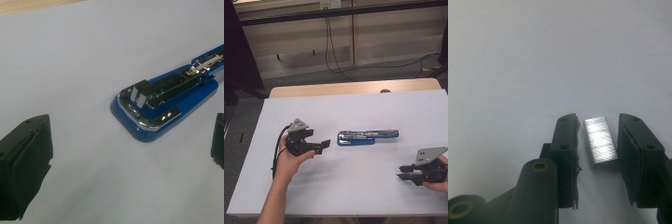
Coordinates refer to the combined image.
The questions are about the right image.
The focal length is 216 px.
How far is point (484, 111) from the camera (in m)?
0.127
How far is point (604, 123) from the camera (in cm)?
10.0
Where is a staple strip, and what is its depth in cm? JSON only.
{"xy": [600, 140], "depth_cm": 9.6}
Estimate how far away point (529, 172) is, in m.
0.063
